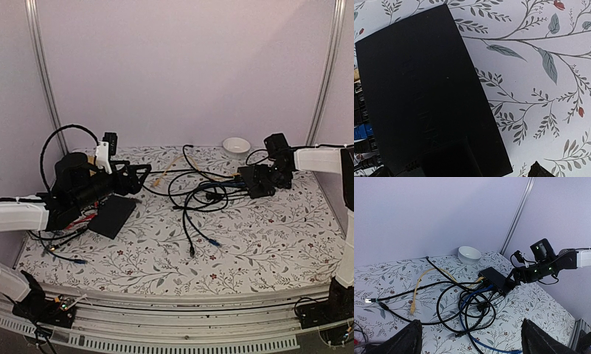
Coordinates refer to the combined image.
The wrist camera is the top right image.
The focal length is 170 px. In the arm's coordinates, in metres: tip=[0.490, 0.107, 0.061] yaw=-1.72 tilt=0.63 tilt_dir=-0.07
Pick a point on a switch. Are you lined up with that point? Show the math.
Switch: at (421, 97)
Going straight down, the gripper lands at: (459, 176)
Error right in the image ≈ -0.029 m
Error up in the image ≈ 0.054 m
Image right, in the arm's axes = (cos(yaw), sin(yaw)) = (cos(-1.72), sin(-1.72)) = (-0.149, -0.989)
Image up, in the arm's axes = (-sin(yaw), cos(yaw)) = (0.989, -0.149)
Move = error right · image right + error up · image up = -0.029 · (-0.149, -0.989) + 0.054 · (0.989, -0.149) = (0.058, 0.021) m
Target = tip + move = (0.490, 0.107) + (0.058, 0.021) = (0.548, 0.128) m
Length of the move = √(0.058² + 0.021²) = 0.062 m
Lined up (within 0.02 m)? 0.062 ≥ 0.02, so no
